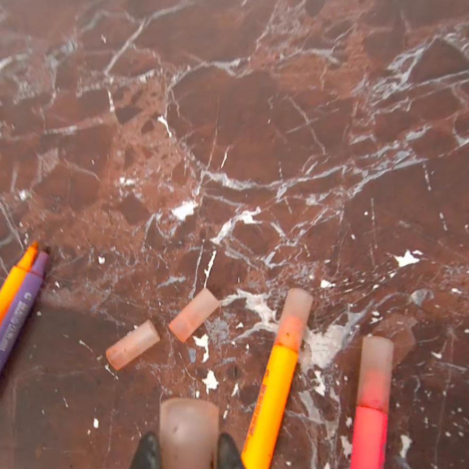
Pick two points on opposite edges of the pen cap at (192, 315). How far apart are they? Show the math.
True span ≈ 3.5 cm
Edge pixels: (174, 334), (213, 295)
Span in the image = √((213 - 174)² + (334 - 295)²) = 55 px
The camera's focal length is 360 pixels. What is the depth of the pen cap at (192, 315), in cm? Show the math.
Distance from the camera = focal length × true span / span in the image = 360 × 3.5 / 55 = 22.9 cm
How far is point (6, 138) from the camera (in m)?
0.401
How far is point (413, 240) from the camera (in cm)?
22.7
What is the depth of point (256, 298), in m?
0.242
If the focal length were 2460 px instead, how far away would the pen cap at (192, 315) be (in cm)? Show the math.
Distance from the camera = focal length × true span / span in the image = 2460 × 3.5 / 55 = 156.5 cm
